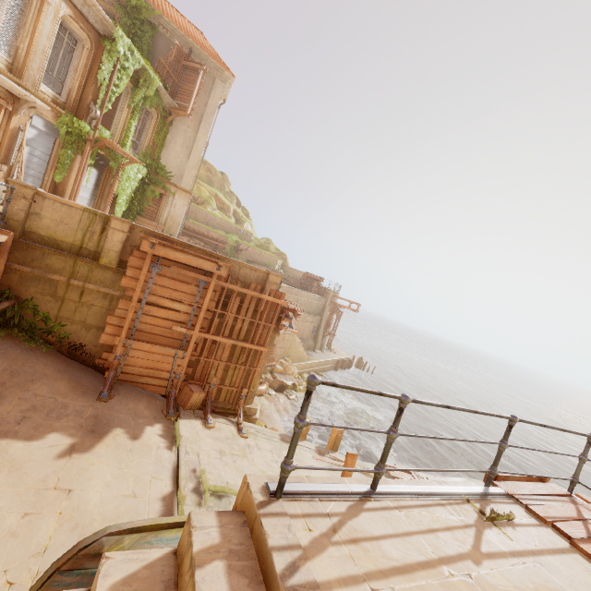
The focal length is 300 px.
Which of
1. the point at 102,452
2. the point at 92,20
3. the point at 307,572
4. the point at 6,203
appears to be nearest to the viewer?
the point at 307,572

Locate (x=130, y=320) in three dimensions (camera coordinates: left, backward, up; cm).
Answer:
(509, -913, -78)

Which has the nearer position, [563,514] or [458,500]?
[458,500]

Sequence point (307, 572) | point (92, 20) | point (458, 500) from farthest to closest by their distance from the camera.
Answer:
point (92, 20)
point (458, 500)
point (307, 572)

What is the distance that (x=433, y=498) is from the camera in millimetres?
3125

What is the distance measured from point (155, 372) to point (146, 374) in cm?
27

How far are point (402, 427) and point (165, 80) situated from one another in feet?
101

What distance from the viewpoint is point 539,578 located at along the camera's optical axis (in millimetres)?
2496

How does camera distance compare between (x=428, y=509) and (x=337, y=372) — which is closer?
(x=428, y=509)

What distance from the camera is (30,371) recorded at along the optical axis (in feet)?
24.5

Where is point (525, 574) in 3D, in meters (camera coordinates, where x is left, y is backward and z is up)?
(-1.94, -2.48, -2.35)

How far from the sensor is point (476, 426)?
114ft

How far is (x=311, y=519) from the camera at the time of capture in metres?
2.27

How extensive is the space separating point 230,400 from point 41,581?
769 cm

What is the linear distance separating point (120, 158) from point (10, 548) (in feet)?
57.1

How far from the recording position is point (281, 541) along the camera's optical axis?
1974 millimetres

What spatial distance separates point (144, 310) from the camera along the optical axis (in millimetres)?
9391

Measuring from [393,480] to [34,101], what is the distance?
1623 centimetres

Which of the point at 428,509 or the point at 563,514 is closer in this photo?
the point at 428,509

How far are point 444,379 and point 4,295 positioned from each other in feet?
229

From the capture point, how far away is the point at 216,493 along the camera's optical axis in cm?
694

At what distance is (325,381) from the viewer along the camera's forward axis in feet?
7.99

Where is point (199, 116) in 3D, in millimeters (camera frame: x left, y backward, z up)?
(6562, -20094, 12150)
